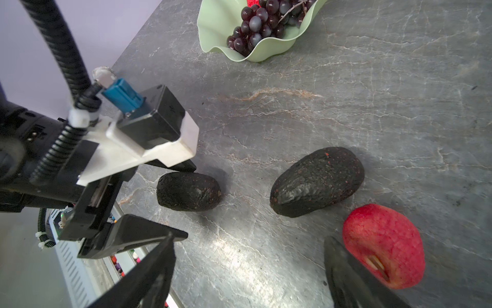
**Which of the bowl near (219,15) and the small red apple near (381,238) sits nearer to my fingertips?**
The small red apple.

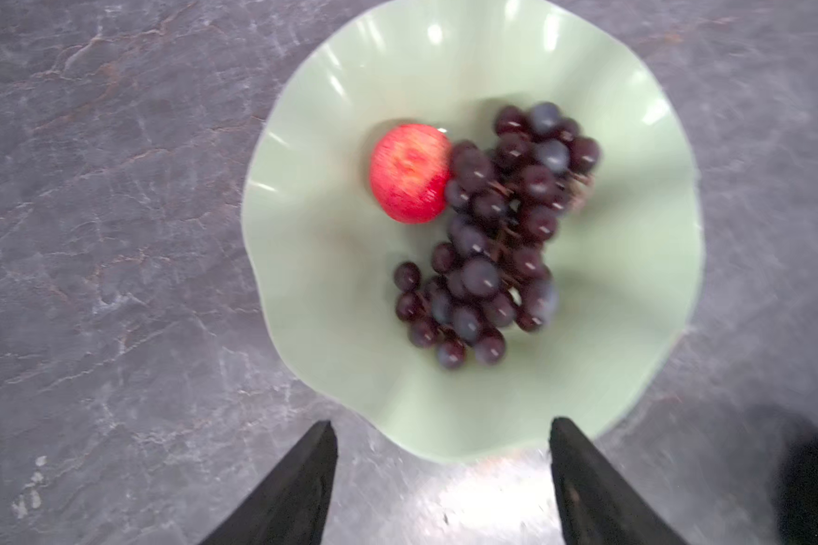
**Which of the fruit bowl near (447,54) and the small red apple sits nearer to my fingertips?**
The small red apple.

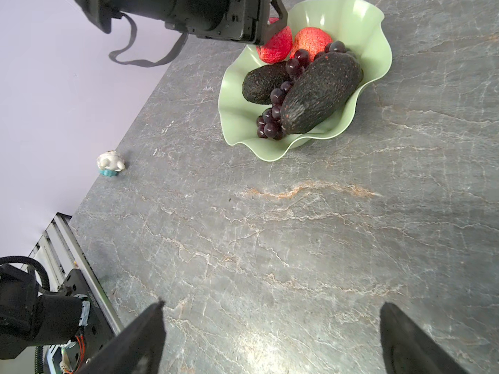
**Which of the avocado near (322,90) and the bowl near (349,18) sits nearer to my fingertips?**
The avocado.

